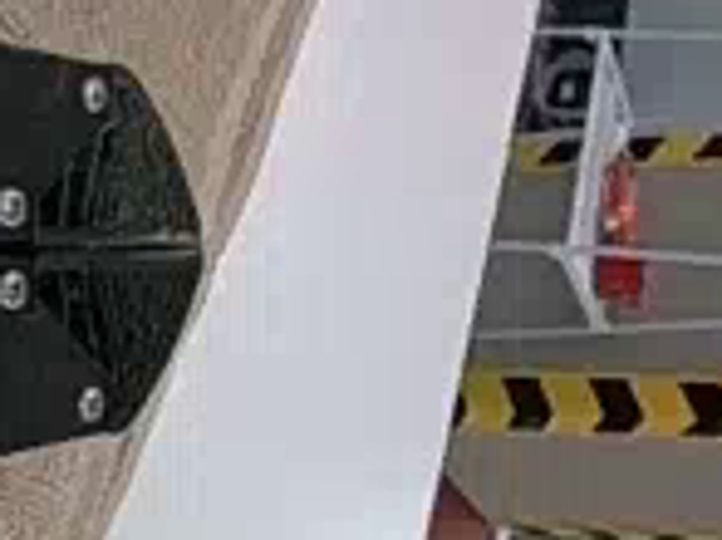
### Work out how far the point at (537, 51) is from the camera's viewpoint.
About 2.678 meters

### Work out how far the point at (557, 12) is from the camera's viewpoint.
About 2.778 meters

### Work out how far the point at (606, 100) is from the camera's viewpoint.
About 2.123 meters

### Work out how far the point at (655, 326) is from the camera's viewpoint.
About 2.068 meters

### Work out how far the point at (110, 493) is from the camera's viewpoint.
About 0.276 meters

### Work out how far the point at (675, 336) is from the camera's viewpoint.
About 2.106 meters

